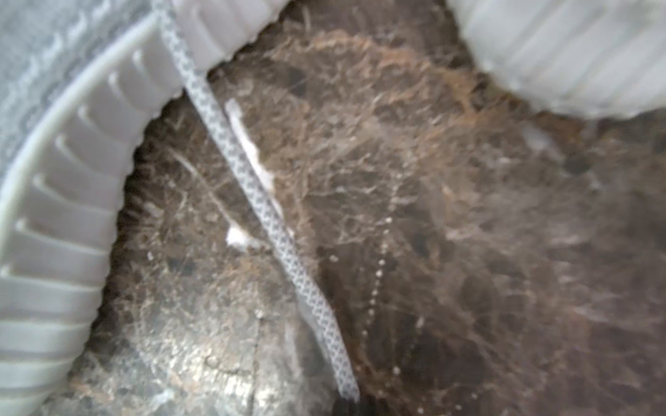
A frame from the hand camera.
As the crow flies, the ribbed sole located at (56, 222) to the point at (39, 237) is 0.5 cm.
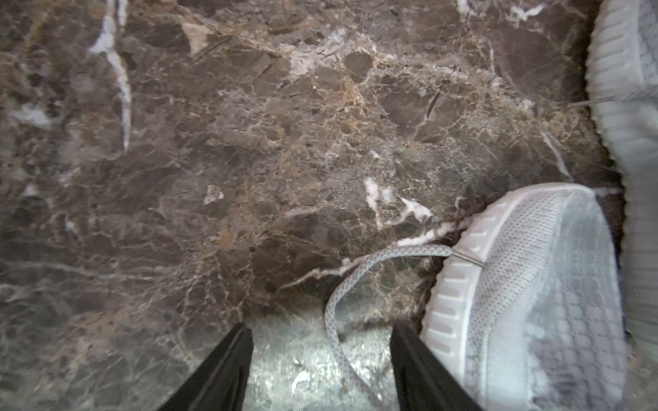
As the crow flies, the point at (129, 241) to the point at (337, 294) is 10.4 cm.
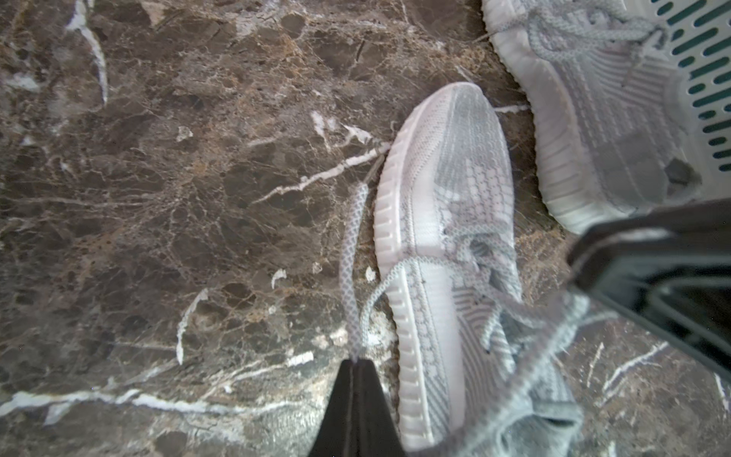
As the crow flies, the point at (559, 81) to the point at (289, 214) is 20.8 cm.
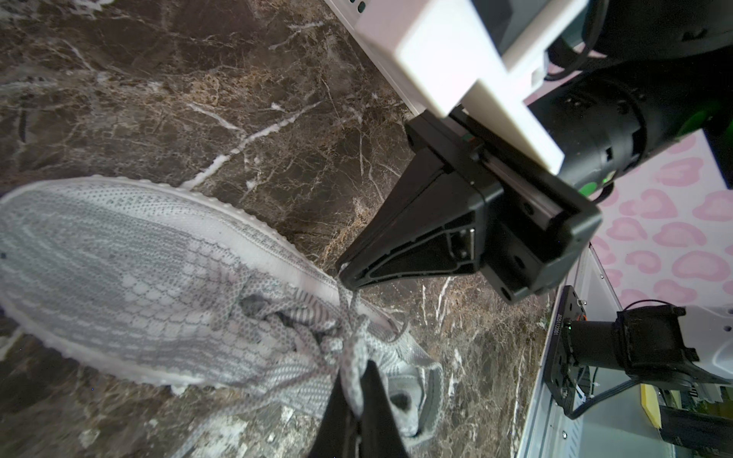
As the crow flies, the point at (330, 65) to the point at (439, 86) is 23.1 cm.
